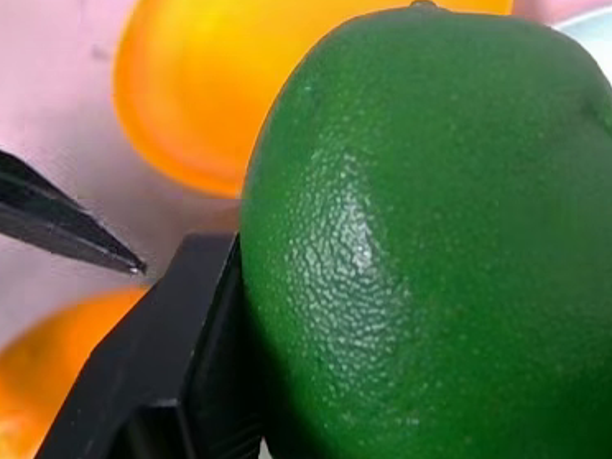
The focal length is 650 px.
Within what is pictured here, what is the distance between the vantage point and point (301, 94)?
0.08 meters

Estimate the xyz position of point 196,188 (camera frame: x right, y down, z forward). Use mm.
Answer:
(-43, -17, 270)

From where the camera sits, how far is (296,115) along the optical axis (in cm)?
7.6

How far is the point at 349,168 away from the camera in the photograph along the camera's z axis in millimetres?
69

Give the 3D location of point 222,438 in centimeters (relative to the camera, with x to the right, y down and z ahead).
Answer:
(-0.8, 2.1, 6.8)

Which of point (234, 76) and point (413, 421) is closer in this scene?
point (413, 421)

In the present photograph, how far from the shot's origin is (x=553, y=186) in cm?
6.7

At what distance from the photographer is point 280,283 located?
0.07 m

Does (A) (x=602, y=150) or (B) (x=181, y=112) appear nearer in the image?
(A) (x=602, y=150)

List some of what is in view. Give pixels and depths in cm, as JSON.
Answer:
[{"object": "small round green fruit", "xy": [451, 272], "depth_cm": 6.5}]

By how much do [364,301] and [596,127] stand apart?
0.110 ft

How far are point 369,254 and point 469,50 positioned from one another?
2.8 centimetres

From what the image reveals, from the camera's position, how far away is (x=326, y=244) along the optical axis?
0.225 feet

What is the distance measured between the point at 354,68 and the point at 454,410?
39 mm

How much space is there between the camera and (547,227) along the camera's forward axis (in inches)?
2.58

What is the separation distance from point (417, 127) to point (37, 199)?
0.12 metres

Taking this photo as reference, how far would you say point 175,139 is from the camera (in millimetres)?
294
